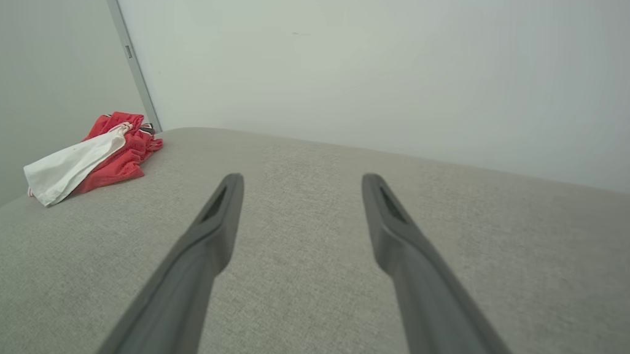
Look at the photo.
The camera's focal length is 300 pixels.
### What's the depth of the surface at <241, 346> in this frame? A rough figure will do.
Depth: 0.20 metres.

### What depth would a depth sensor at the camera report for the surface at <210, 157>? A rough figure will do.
It's 0.46 metres away.

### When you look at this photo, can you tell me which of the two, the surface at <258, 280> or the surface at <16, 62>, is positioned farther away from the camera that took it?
The surface at <16, 62> is further away.

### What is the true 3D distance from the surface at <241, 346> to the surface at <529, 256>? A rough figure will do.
Around 0.23 metres.

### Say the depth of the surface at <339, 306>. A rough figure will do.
Maybe 0.22 metres.

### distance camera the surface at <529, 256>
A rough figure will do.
Depth: 0.25 metres.

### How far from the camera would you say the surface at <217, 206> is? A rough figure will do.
Depth: 0.09 metres.

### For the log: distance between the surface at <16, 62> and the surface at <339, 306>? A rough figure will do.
Somewhere around 0.93 metres.

